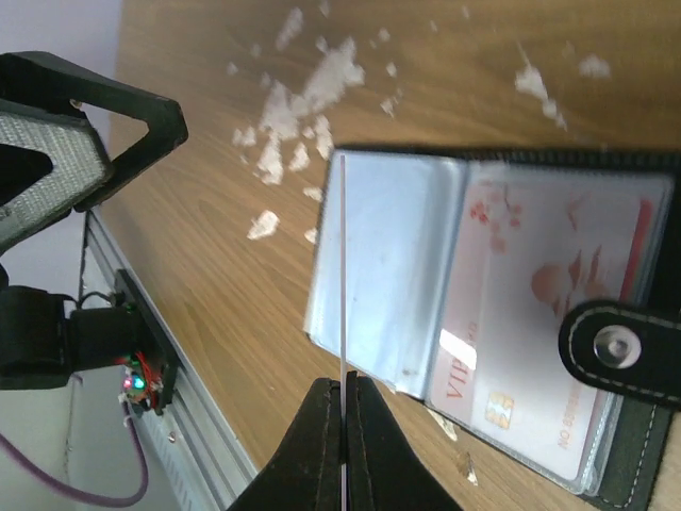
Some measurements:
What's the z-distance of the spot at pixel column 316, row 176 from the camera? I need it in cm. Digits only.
22.8

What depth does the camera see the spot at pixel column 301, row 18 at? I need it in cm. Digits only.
23.8

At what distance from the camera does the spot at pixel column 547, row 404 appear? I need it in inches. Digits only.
5.1

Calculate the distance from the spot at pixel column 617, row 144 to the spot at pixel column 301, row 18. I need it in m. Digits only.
0.188

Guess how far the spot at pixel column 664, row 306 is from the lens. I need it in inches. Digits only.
4.3

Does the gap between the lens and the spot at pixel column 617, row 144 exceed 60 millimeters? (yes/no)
yes

